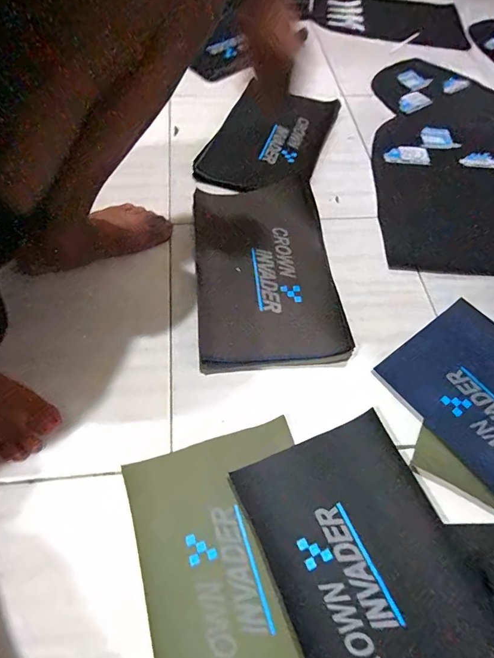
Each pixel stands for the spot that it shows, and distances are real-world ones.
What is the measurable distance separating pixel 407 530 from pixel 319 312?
0.288 meters

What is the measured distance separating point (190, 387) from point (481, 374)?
0.403 meters

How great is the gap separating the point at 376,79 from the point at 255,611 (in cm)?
117.3

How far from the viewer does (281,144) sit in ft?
2.523

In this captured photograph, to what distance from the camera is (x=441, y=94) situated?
1.022m

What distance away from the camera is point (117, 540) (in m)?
0.405

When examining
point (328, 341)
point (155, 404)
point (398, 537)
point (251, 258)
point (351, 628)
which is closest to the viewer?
point (351, 628)

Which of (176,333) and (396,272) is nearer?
(176,333)

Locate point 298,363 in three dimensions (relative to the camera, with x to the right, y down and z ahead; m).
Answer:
(0.071, 0.048, 0.534)

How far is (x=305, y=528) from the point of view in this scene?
427mm

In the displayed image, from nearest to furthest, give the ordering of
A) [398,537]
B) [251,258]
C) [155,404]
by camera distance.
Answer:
[398,537] → [155,404] → [251,258]

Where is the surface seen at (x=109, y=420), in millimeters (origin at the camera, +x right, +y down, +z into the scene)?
(-168, 111, 465)

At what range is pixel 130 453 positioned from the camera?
44.7 centimetres

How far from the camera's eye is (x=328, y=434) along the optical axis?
0.476 metres

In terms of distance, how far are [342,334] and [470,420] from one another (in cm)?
19.5

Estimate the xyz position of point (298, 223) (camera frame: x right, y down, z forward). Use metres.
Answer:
(0.088, -0.184, 0.667)

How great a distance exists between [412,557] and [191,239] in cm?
53.1

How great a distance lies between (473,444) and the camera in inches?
19.30

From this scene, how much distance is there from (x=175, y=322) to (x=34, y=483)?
10.49 inches

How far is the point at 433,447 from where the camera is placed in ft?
1.588

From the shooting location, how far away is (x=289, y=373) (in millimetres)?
521

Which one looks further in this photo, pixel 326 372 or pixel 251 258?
pixel 251 258

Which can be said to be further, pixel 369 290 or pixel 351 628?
pixel 369 290
